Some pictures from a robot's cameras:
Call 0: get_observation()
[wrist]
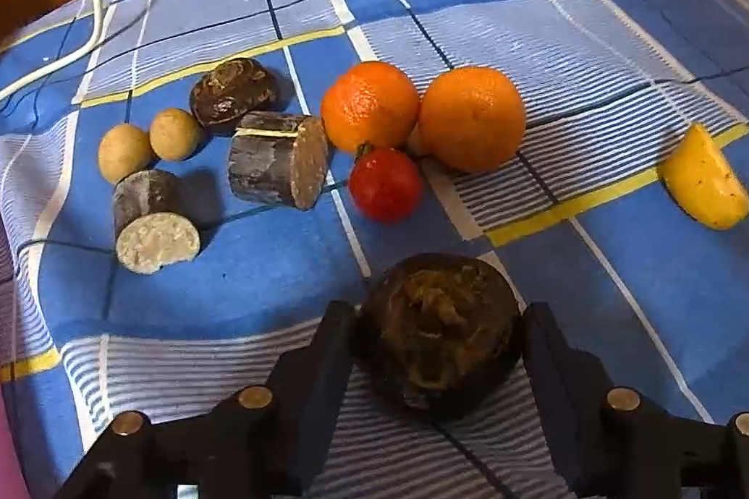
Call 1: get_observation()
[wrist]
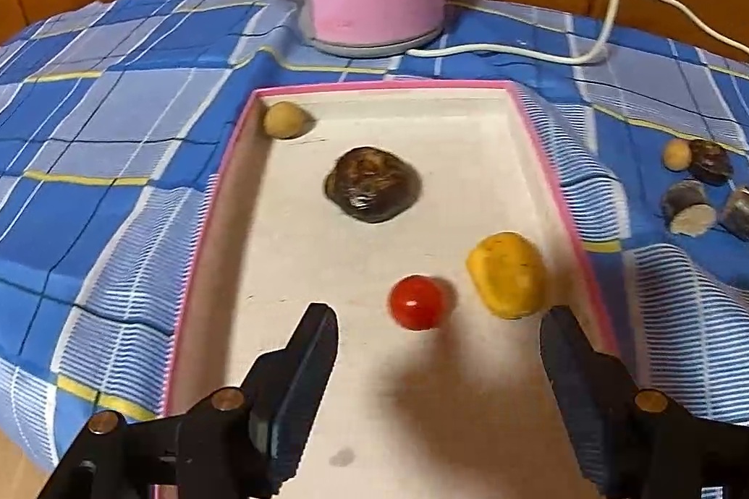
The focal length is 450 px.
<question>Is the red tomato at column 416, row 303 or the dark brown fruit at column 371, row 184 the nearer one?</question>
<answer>the red tomato</answer>
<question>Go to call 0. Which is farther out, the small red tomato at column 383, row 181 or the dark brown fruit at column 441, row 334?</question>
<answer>That's the small red tomato.</answer>
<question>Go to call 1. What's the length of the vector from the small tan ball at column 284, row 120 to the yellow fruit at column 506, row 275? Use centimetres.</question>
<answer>I'd say 18.7 centimeters.</answer>
